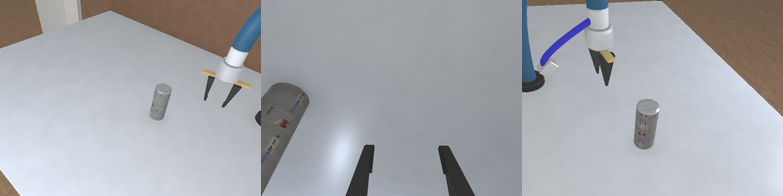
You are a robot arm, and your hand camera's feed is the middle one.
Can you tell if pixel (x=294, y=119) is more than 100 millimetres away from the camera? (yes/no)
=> Yes.
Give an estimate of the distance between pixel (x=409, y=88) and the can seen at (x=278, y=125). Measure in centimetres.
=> 16.5 centimetres.
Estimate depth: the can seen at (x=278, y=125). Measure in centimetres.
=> 18.2 centimetres.
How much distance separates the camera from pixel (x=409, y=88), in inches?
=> 9.2 inches.
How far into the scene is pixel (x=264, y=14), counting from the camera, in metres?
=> 0.170 metres.
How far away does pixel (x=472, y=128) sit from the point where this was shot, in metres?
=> 0.297 metres.
